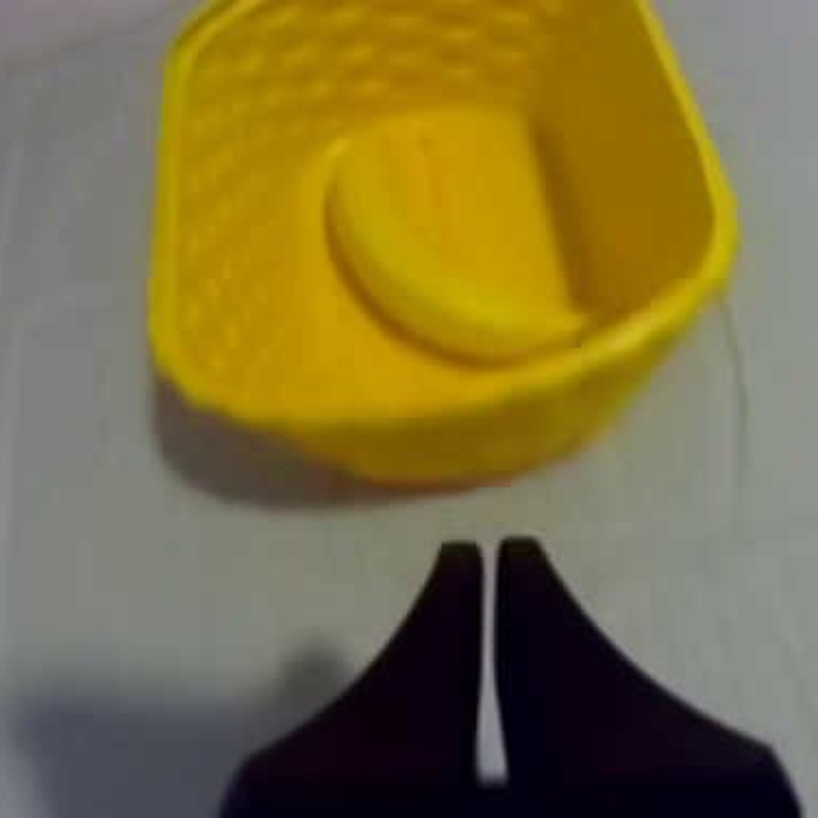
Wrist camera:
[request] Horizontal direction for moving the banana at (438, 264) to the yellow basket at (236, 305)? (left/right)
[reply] left
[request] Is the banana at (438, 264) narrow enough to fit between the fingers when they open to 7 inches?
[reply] yep
